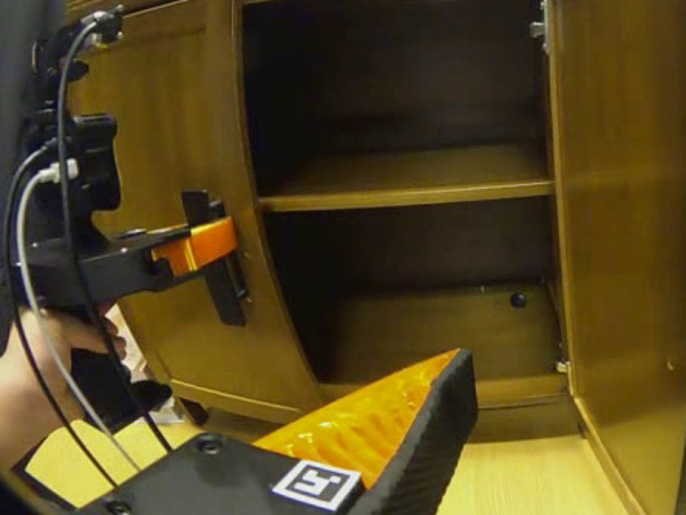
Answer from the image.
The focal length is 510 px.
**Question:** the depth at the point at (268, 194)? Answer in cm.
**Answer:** 50.6 cm

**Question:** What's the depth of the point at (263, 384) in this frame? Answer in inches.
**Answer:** 22.7 in

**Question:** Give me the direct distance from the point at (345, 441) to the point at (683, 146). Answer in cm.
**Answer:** 15.1 cm

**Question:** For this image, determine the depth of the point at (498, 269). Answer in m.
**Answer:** 0.875 m

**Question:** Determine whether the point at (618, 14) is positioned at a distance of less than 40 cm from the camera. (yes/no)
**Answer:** yes

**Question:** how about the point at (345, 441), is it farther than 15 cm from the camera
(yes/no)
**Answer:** no

